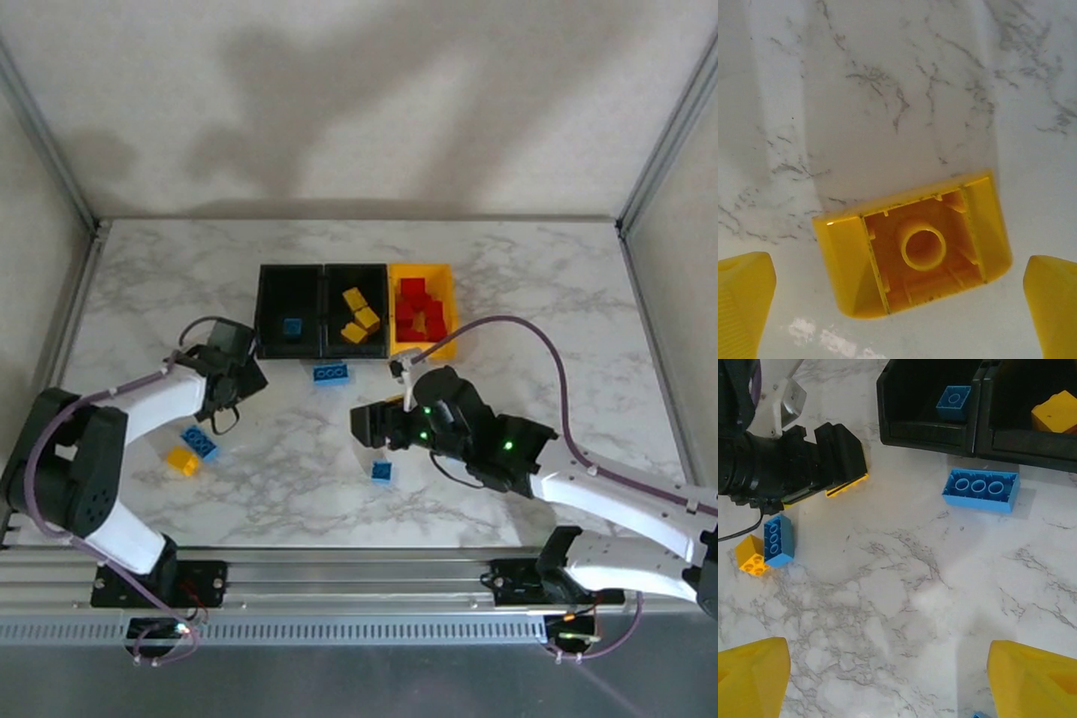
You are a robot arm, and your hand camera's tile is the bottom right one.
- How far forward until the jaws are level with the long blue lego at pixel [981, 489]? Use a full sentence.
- The long blue lego at pixel [981, 489] lies ahead of the gripper tips, along the gripper axis, by 8.1 inches.
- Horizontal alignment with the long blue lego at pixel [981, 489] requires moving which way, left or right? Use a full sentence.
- With respect to the fingers, the long blue lego at pixel [981, 489] is located on the right.
